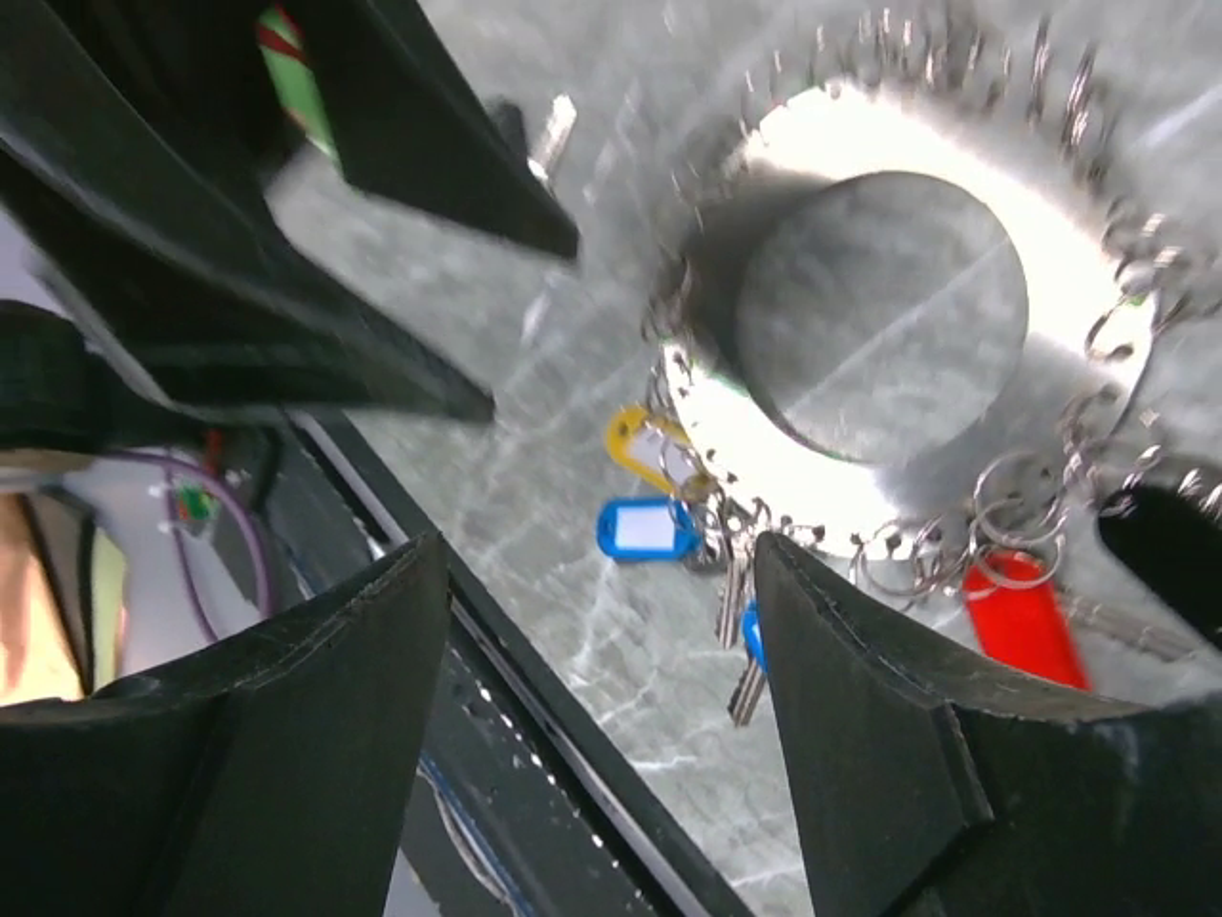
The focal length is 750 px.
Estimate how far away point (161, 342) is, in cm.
17.0
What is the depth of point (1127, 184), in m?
0.18
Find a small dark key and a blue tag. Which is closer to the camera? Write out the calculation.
Small dark key: at (1152, 526), depth: about 17.7 cm
Blue tag: at (642, 526), depth: about 27.1 cm
Comparison: 17.7 < 27.1
Closer: small dark key
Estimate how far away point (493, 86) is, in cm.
32.2
